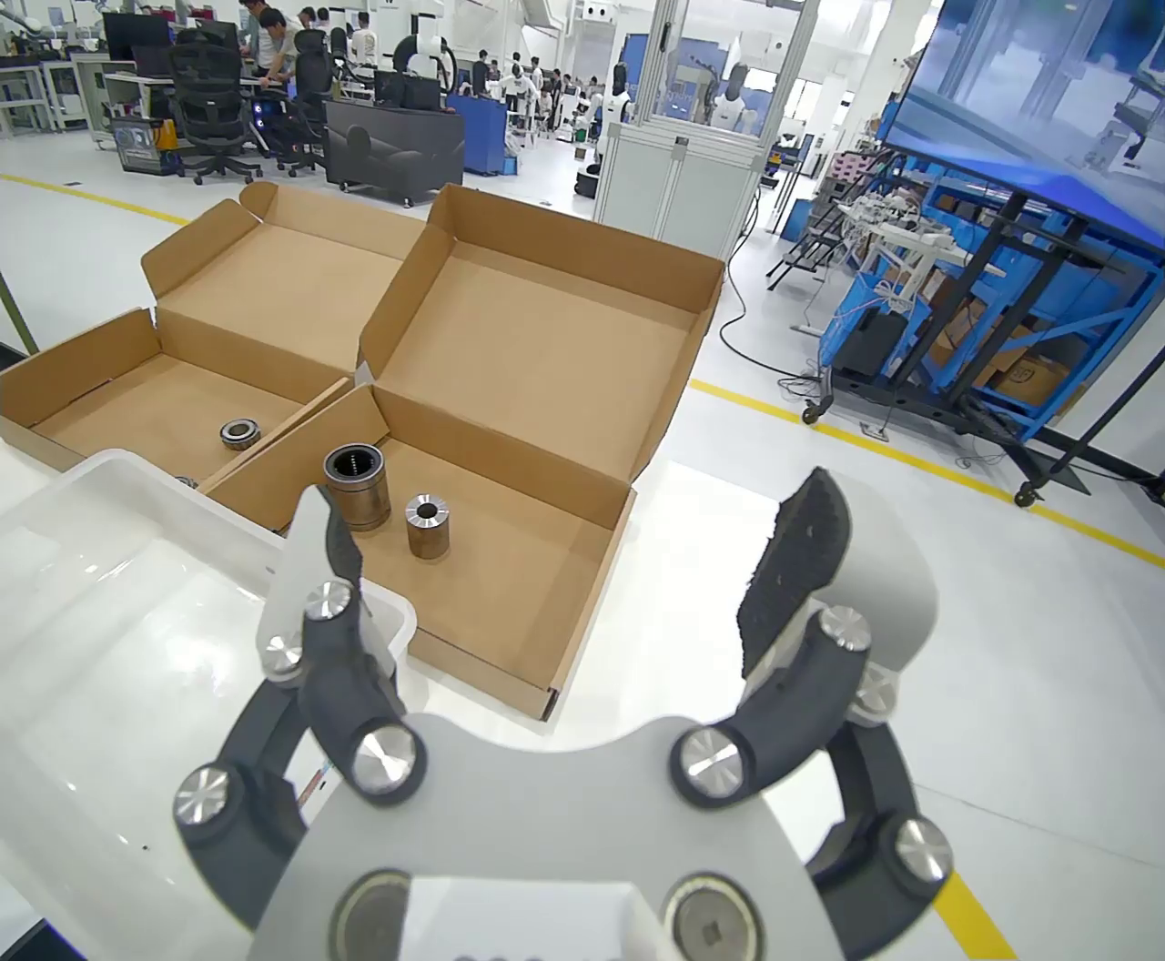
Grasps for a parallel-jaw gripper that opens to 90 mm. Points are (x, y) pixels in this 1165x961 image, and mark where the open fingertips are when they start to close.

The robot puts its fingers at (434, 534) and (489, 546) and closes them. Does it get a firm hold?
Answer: No

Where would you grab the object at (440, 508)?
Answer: [[397, 535], [459, 527]]

